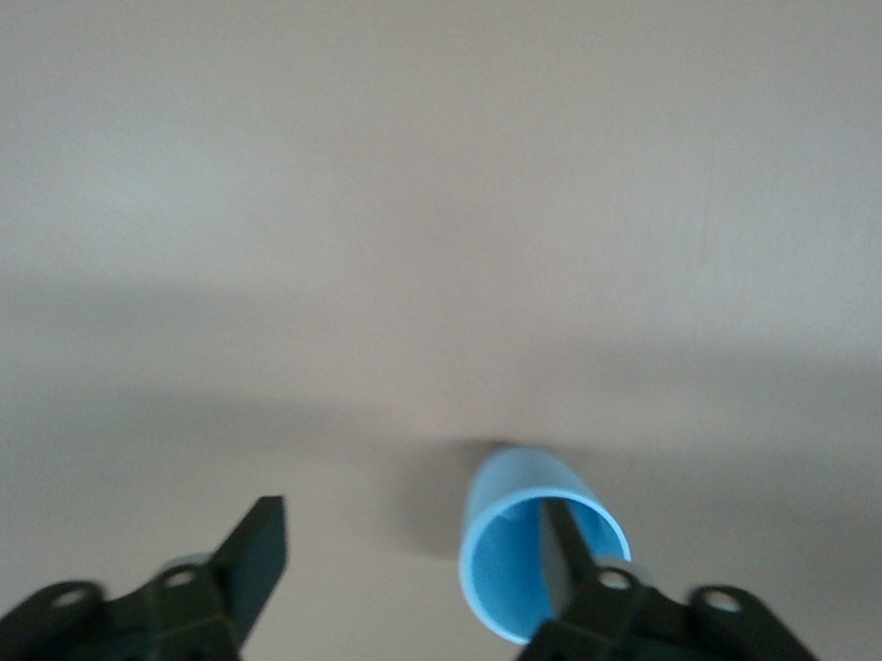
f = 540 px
| lateral and vertical gripper move to the blue cup at (500, 568) (cm; positive means right and up) | (+4, -8) |
| the blue cup at (500, 568) ahead of fingertips along the gripper's pointing direction (cm) | 12 |
